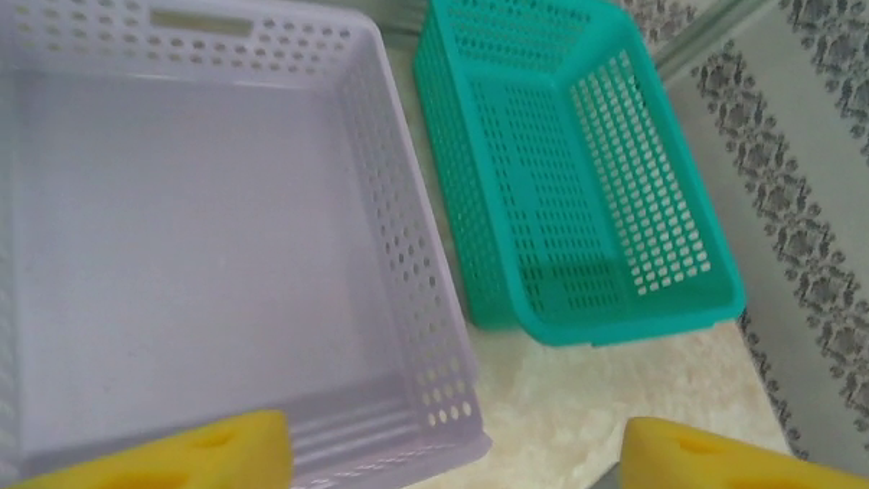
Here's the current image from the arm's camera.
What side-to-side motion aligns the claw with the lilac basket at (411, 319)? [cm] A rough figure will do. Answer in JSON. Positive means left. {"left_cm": 3}
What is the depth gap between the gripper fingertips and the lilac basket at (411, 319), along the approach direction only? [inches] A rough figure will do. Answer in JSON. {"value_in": 11}
